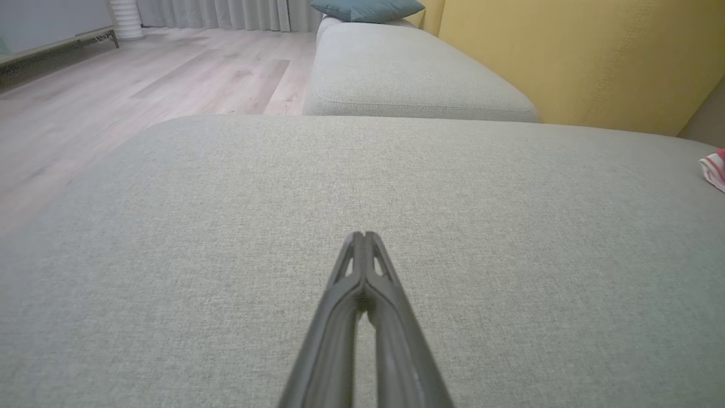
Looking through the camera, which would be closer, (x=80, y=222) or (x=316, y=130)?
(x=80, y=222)

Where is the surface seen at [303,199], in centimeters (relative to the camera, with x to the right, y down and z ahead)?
(-5.3, -1.5, 25.2)

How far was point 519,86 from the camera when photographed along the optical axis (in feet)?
2.526

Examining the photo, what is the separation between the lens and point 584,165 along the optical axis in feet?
1.064

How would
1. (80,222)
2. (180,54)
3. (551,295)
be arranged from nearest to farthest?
(551,295), (80,222), (180,54)

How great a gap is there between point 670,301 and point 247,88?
71.91 inches

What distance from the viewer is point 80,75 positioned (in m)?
1.629

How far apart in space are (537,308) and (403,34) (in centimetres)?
127.3

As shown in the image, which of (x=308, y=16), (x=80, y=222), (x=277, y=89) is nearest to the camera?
(x=80, y=222)

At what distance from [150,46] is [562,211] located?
3199mm

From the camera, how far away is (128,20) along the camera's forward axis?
92.09 inches

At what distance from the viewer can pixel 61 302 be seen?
0.173 meters

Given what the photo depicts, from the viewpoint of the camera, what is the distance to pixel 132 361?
151 millimetres

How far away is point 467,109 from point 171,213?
0.592m

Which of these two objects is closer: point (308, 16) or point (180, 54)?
point (180, 54)

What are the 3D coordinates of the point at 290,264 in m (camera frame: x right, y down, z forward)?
(-0.052, 0.035, 0.201)

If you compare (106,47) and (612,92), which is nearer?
(612,92)

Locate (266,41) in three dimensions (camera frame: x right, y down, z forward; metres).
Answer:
(-0.921, -1.681, 2.617)

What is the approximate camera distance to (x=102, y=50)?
2115 mm

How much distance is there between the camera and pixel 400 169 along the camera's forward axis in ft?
0.966

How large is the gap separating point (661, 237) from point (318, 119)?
1.367ft

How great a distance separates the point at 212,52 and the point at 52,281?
8.667 feet

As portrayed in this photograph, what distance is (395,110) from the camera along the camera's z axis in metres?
0.592
